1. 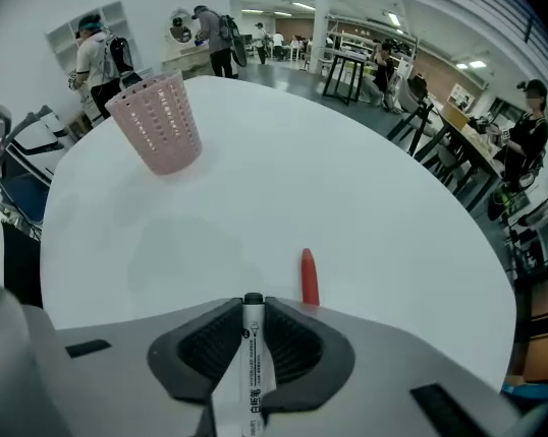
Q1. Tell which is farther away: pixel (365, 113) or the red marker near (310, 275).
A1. pixel (365, 113)

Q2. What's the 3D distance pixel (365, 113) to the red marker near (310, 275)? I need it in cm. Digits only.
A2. 290.3

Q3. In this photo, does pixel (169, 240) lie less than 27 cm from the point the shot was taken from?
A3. Yes

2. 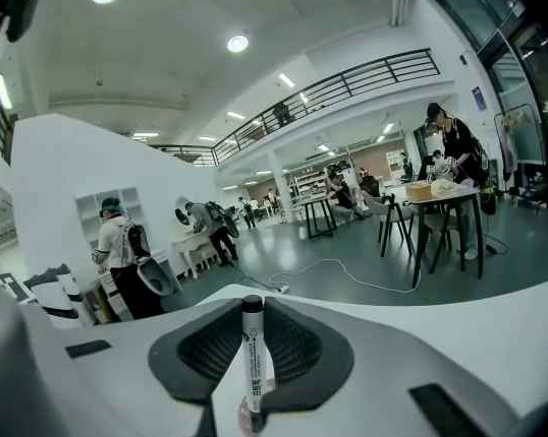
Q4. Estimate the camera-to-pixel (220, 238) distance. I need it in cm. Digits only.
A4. 291.4

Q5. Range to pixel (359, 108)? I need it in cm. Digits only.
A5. 310.5

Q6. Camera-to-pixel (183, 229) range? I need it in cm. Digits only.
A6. 274.7

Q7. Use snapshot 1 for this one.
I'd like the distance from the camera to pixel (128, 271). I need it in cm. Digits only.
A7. 10.5

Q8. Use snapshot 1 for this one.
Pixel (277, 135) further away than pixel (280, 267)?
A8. Yes

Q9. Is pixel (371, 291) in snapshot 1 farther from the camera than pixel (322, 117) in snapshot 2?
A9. No

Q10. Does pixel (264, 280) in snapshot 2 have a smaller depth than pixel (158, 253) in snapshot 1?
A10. No

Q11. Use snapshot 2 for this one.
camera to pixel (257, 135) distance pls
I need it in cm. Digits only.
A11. 483.9

